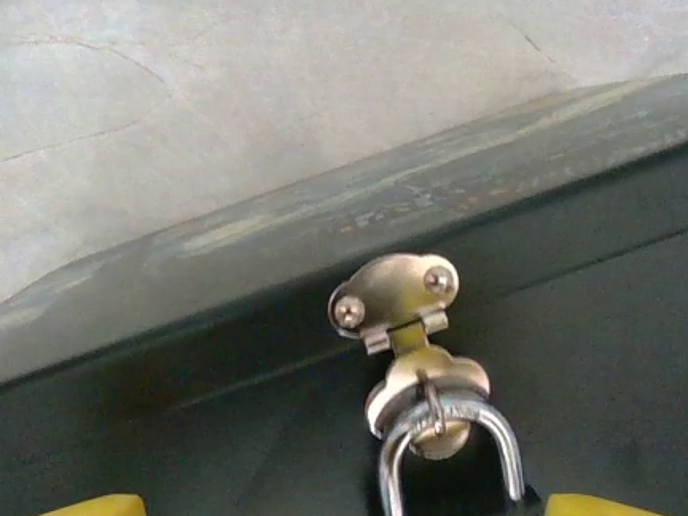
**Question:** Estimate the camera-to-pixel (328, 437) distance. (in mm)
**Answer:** Roughly 113 mm.

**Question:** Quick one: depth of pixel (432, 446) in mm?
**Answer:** Roughly 112 mm.

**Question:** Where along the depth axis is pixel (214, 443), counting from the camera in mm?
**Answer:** Roughly 111 mm.

